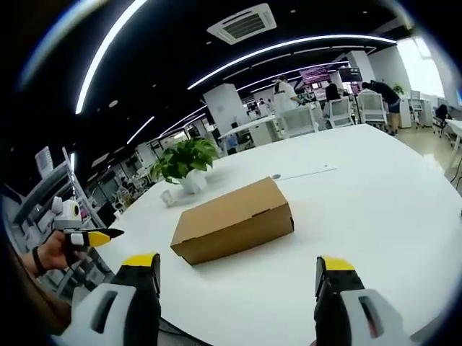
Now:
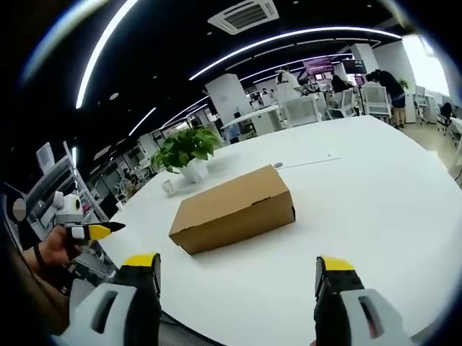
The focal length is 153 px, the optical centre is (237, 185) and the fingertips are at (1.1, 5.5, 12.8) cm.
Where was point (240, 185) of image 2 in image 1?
[239, 197]
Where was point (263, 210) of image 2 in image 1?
[263, 221]
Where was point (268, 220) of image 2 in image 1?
[268, 231]
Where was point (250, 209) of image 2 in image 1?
[251, 221]
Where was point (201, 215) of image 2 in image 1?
[202, 227]
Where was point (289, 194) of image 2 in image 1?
[287, 206]
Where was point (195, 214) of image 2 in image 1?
[195, 225]
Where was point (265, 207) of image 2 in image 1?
[265, 219]
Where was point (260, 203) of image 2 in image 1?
[260, 215]
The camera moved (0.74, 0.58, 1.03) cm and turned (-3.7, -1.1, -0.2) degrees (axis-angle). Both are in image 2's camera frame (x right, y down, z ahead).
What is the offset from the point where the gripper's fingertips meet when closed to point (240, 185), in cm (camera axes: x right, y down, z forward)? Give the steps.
Match in image 1: (239, 197)
Lens distortion: small
Corrected for the turn = (239, 197) rotated by (3.7, 1.1, 0.2) degrees = (242, 187)
Shift in x = 242 − 240 = 2 px, too small to triangulate
Depth ≈ 39.0 cm
Right of the camera ≈ 0.6 cm
Down from the camera ≈ 0.0 cm
From the fingertips = (right, down, depth) − fingertips = (0.6, 0.0, 39.0) − (1.1, 5.5, 12.8) = (-0.5, -5.5, 26.2) cm
Between the fingers? no
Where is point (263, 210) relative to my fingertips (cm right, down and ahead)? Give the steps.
Match in image 1: (263, 221)
Lens distortion: small
Corrected for the turn = (263, 221) rotated by (3.7, 1.1, 0.2) degrees = (266, 211)
Shift in x = 266 − 263 = 3 px, too small to triangulate
Depth ≈ 30.6 cm
Right of the camera = (x − centre x) × depth / focal length = (263 − 237) × 30.6 / 153 = 5.2 cm
Down from the camera = (y − centre y) × depth / focal length = (210 − 185) × 30.6 / 153 = 5.0 cm
From the fingertips = (right, down, depth) − fingertips = (5.2, 5.0, 30.6) − (1.1, 5.5, 12.8) = (4.1, -0.5, 17.8) cm
Between the fingers? no
